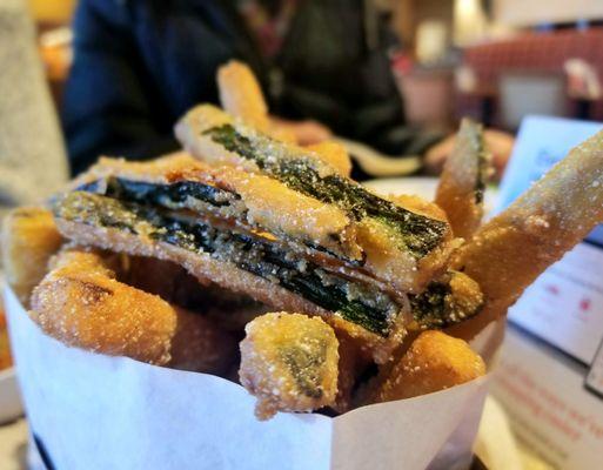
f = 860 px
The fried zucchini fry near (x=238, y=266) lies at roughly 8.2 in from the camera.
